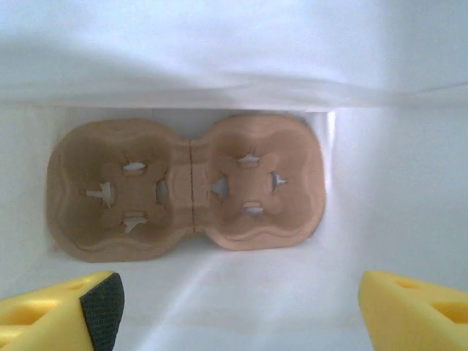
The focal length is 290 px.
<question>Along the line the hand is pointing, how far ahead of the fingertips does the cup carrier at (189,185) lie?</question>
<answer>5 in.</answer>
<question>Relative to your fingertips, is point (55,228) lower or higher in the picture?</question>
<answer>Higher.</answer>
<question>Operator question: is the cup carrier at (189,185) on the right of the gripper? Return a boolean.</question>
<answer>False</answer>
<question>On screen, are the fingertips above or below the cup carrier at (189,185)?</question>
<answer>Below.</answer>
